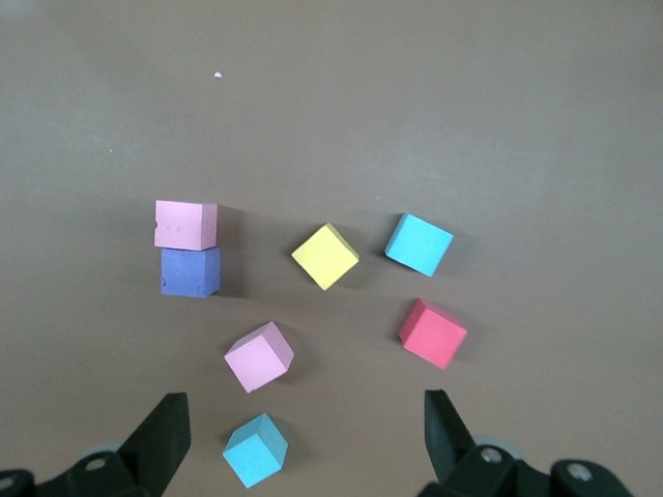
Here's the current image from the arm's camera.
Please say if the pink block seen at (261, 356) is on the left or right of the tool. Return JSON.
Answer: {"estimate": "left"}
In gripper-forward terms, how far away is the pink block seen at (261, 356) from the tips? Answer in inches. Return JSON.
Answer: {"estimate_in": 13.6}
How much up or down, in end-effector terms, separates the jaws' aim from the yellow block seen at (325, 256)? Answer in inches. Return JSON. Positive means up.
Answer: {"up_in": 0.5}
How far must the arm move sideways so the gripper is aligned with the pink cube seen at (184, 225)? Answer in inches. Return JSON. Use signs: + is right.
Answer: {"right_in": -7.0}
How far must I push the gripper forward so the fingertips line up with the pink cube seen at (184, 225)? Answer in inches. Return JSON.
Answer: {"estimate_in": 14.1}
With 30 inches more along my pointing direction, would I still be short of the yellow block seen at (325, 256)? Return JSON.
Answer: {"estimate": false}
Should the gripper go up or down in the onboard camera view so it's aimed squarely at the pink cube seen at (184, 225)? Return JSON.
Answer: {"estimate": "up"}
